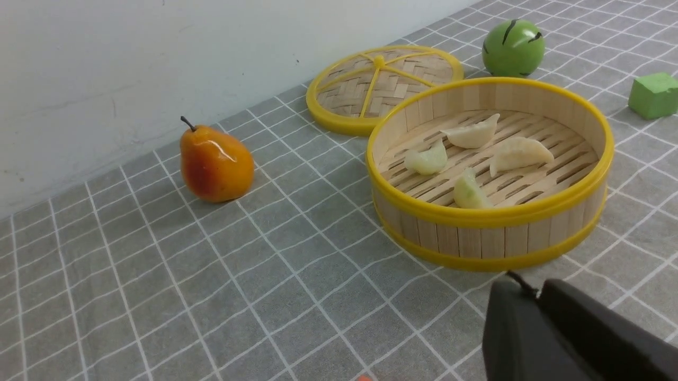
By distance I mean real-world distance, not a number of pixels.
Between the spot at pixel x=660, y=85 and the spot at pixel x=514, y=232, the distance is 28 cm.
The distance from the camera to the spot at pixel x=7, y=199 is 60 cm.
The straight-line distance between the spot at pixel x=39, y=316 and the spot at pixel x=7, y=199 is 22 cm.
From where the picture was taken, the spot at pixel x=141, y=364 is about 40 cm away.
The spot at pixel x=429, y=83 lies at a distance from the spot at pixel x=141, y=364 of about 45 cm.
